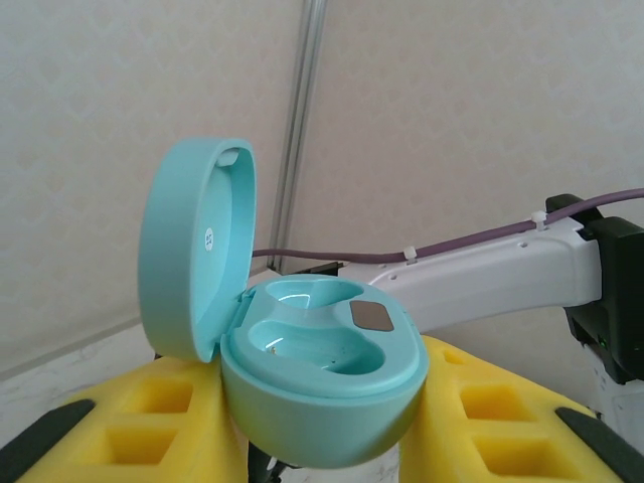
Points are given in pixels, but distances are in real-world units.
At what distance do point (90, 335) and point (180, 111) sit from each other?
1.323 feet

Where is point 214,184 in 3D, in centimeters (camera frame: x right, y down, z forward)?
(-2.3, -1.2, 8.7)

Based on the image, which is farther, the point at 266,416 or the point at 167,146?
the point at 167,146

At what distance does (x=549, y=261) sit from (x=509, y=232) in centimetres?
3.5

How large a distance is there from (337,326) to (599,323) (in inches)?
11.31

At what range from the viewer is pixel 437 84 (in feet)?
2.38

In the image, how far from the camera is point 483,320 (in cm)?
77.1

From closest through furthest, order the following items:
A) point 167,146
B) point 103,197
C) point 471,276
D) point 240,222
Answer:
point 240,222 → point 471,276 → point 103,197 → point 167,146

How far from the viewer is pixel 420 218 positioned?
0.80 m

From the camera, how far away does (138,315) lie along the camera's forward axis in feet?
2.38

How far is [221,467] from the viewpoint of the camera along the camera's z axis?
0.210 feet

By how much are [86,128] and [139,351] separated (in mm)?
347

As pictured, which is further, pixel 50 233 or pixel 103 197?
pixel 103 197

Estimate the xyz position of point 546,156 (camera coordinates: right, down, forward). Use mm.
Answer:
(382, -142, 655)

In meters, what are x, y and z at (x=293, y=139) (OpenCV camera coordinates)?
(-0.061, -0.232, 0.900)

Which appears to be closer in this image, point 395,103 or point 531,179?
point 531,179

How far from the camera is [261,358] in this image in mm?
65

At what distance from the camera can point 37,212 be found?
1.709 ft

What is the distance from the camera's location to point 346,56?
810mm

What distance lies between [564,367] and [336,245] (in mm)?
513

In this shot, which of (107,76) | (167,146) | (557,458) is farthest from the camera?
(167,146)

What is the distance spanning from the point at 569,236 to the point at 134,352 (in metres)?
0.62

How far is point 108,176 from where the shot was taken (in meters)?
0.58
